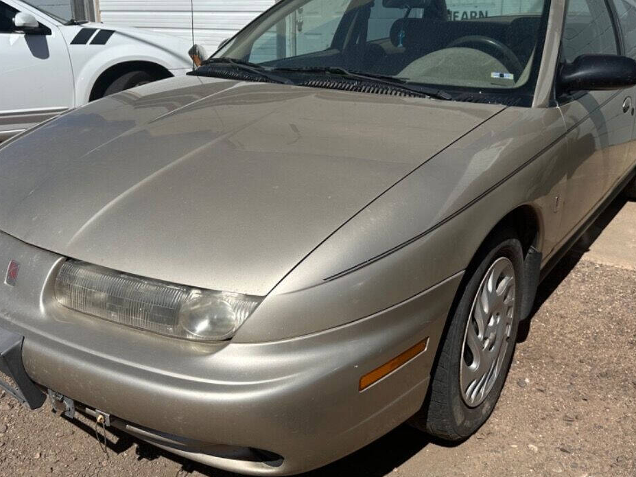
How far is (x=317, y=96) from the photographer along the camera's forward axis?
2.76 meters

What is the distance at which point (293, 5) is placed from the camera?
359 cm

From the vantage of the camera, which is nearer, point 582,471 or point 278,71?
point 582,471

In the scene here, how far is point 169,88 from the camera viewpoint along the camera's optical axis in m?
3.09

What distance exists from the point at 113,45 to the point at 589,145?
4318mm

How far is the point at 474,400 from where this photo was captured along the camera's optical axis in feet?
7.74

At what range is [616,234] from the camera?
4.34 m

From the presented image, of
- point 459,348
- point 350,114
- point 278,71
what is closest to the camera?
point 459,348

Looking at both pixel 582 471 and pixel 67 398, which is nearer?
pixel 67 398

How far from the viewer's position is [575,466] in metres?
2.31

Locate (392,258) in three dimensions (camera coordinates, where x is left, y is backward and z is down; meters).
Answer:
(-0.19, -1.81, 0.05)

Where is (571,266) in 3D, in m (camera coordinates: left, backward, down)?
(-1.40, -3.86, 0.15)

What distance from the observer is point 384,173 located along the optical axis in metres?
2.04

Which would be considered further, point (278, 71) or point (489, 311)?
point (278, 71)

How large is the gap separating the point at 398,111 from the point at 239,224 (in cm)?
95

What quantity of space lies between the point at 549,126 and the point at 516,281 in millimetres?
584

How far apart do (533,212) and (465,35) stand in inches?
34.6

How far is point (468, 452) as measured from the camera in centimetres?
238

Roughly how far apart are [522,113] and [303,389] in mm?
1394

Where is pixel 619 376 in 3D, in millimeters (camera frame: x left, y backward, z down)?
(-1206, -2811, 551)

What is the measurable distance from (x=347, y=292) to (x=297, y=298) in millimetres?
130

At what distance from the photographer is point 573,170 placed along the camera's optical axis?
277 cm

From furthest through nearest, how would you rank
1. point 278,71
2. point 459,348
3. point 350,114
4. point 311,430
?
point 278,71 → point 350,114 → point 459,348 → point 311,430
